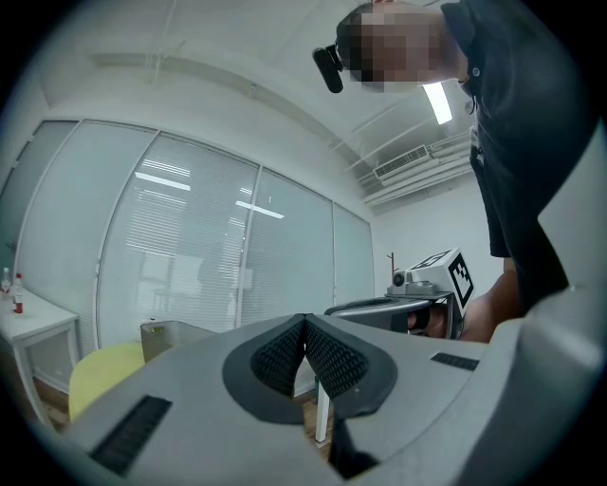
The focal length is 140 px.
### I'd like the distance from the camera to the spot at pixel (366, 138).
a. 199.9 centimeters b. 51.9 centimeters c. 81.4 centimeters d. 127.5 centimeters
a.

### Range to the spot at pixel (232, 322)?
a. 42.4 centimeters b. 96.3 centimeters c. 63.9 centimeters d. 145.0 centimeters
b.

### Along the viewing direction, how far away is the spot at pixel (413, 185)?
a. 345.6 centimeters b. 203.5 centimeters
b.

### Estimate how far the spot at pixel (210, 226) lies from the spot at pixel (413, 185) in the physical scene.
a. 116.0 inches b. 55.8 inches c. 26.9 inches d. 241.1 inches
a.

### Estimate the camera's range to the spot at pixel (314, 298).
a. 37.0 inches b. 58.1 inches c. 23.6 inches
b.

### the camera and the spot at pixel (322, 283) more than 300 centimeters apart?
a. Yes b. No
b.

